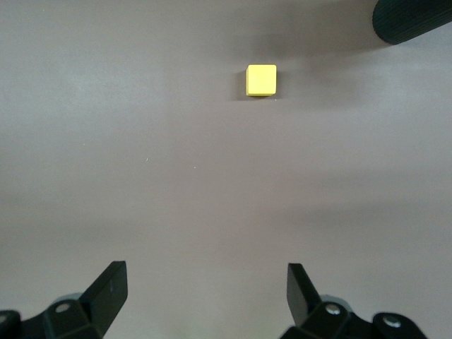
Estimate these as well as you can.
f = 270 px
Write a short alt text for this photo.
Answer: Robot gripper above a small object on a plain surface
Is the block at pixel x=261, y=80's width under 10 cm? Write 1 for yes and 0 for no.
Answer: 1
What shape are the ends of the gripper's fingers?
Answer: Angular, with flat faces
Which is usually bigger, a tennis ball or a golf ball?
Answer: A tennis ball
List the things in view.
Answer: Yellow cube, dark rounded object, two black gripper fingers, grey surface
